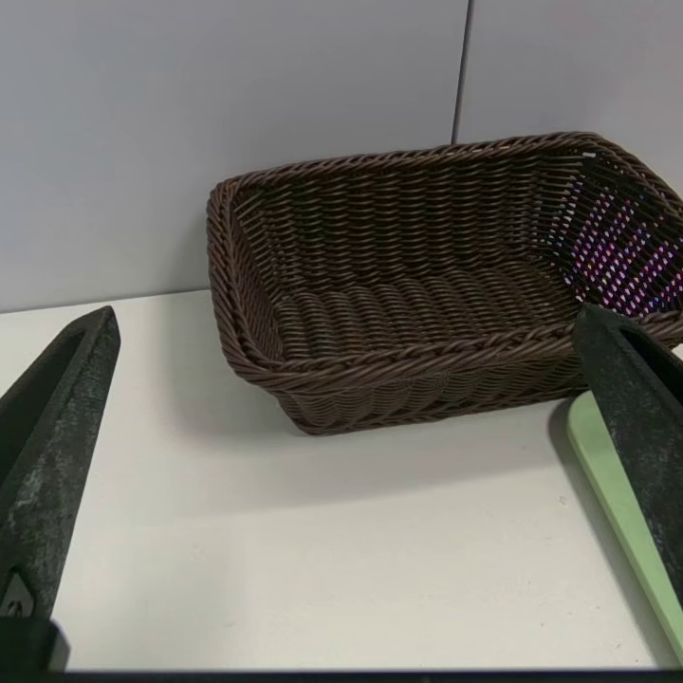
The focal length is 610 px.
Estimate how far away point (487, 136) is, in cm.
44.5
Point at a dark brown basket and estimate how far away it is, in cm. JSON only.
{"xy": [448, 275], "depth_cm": 48.7}
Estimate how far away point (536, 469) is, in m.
0.372
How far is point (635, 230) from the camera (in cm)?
41.3
